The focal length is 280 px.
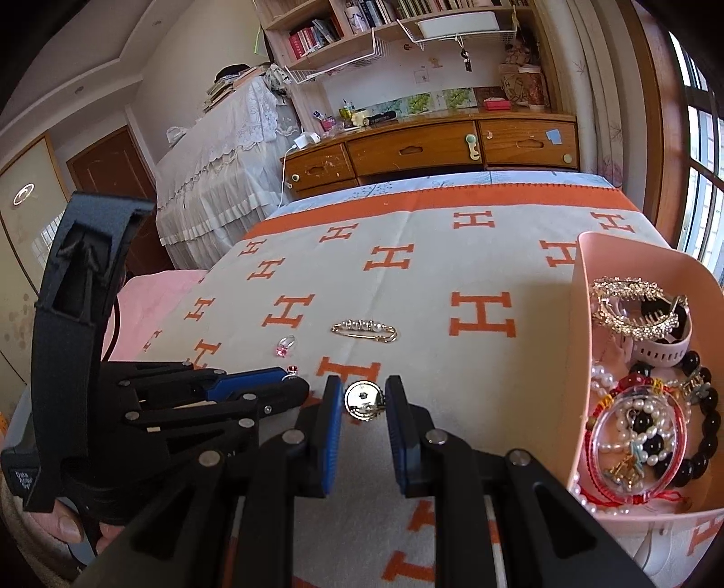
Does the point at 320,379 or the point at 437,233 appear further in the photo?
the point at 437,233

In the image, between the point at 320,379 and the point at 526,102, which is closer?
the point at 320,379

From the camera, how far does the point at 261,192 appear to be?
45.06 inches

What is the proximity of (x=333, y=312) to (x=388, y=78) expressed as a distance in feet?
4.729

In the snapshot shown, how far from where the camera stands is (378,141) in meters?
0.858

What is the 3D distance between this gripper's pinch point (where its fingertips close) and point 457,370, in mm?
61

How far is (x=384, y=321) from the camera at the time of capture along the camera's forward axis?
0.675 ft

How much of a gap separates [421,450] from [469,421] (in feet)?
0.225

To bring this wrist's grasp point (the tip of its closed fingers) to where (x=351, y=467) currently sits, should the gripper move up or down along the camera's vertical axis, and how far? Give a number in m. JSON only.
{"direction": "down", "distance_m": 0.046}

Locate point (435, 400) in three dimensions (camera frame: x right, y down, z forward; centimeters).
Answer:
(4.1, 5.0, 14.5)

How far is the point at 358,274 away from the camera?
0.866 ft

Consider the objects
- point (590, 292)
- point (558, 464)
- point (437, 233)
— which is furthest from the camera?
point (437, 233)

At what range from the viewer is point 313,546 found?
0.327 ft

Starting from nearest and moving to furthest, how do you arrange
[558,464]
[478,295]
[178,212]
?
[558,464], [478,295], [178,212]

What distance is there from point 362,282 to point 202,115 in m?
1.998

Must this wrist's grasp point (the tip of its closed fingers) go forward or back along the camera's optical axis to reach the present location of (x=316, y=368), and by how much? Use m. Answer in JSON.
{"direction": "forward", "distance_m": 0.062}

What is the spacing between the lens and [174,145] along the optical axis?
1431mm

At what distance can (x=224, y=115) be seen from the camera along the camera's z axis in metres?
1.079

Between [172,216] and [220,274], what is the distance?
1.796m

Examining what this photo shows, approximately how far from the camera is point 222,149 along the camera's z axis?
1.151 meters

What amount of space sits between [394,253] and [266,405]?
19.3 cm

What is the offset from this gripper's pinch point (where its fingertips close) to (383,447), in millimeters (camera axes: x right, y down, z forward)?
(10, 35, 5)

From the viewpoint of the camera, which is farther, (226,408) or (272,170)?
(272,170)

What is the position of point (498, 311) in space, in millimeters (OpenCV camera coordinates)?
(94, 0, 176)

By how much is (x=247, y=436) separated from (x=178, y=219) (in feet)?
6.662

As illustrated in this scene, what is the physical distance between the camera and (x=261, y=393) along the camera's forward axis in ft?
0.454

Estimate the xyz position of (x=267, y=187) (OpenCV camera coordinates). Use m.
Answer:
(-0.453, -0.592, 1.163)
